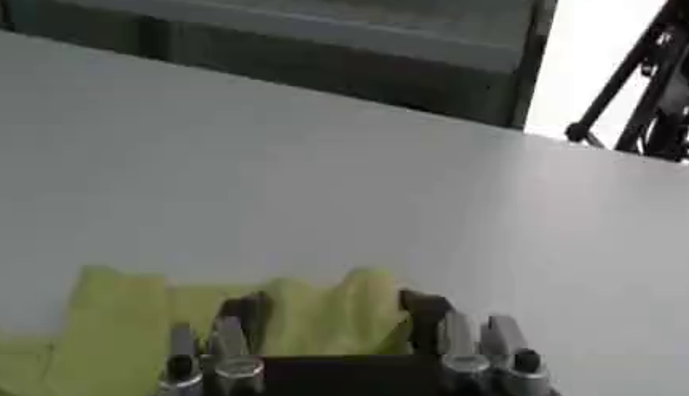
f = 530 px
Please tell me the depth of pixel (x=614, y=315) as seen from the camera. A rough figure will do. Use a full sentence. The camera sees pixel (x=614, y=315) at a depth of 9 inches.
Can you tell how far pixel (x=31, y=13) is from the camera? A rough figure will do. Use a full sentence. In this image, the depth of pixel (x=31, y=13) is roughly 40 inches.
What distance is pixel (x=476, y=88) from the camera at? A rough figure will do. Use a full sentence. The estimated depth of pixel (x=476, y=88) from the camera is 45 inches.
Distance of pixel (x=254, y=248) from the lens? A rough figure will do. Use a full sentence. Measured from the camera, pixel (x=254, y=248) is 10 inches away.
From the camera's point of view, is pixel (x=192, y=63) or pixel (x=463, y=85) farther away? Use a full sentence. For pixel (x=463, y=85) versus pixel (x=192, y=63), the deeper object is pixel (x=192, y=63).
